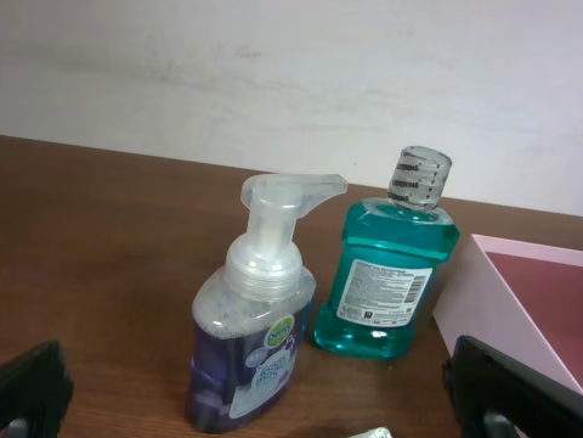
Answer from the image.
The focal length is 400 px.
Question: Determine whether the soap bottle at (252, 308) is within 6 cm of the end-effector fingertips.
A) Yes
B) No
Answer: B

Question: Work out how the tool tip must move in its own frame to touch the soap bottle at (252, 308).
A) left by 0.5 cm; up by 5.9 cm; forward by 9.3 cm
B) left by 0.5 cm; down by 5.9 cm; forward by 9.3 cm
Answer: B

